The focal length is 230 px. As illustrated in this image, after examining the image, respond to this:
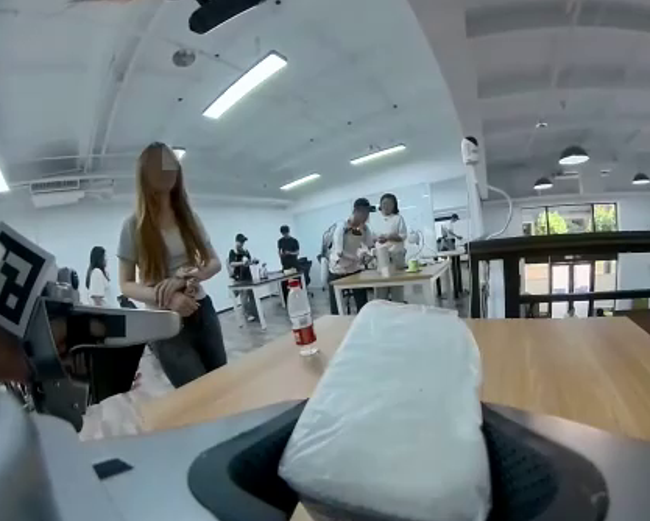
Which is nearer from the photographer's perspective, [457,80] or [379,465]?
[379,465]

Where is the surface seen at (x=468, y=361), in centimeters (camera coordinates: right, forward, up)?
(5.2, 7.1, -3.7)

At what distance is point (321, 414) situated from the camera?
0.064 m

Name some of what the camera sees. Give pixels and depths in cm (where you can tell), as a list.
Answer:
- tissue pack (388, 411): 5.8 cm
- water bottle (301, 318)

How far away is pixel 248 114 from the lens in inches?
153.91

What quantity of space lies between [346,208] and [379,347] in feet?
18.980

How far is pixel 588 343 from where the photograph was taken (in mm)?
312

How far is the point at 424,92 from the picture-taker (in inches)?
134.37

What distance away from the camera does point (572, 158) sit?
225.0 cm

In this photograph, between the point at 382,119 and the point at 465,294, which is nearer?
the point at 465,294

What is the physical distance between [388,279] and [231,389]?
1.525 metres

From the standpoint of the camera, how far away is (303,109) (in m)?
3.963

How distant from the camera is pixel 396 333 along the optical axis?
90 millimetres

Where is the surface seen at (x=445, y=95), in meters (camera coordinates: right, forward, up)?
(1.879, 3.397, 2.971)

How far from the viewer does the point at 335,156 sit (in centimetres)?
565.9

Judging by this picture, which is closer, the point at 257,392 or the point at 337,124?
the point at 257,392

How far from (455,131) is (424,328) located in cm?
554.8

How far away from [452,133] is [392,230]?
10.870 feet
